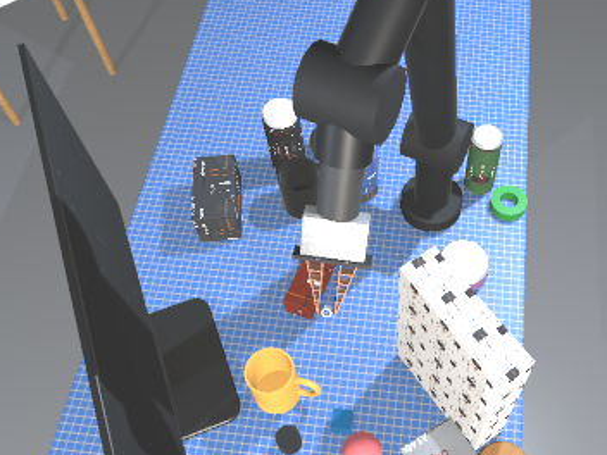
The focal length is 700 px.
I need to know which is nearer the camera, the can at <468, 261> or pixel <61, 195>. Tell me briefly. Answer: Pixel <61, 195>, by the look of it.
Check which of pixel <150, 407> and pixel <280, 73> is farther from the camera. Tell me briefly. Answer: My answer is pixel <280, 73>.
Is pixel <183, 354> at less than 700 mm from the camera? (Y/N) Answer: N.
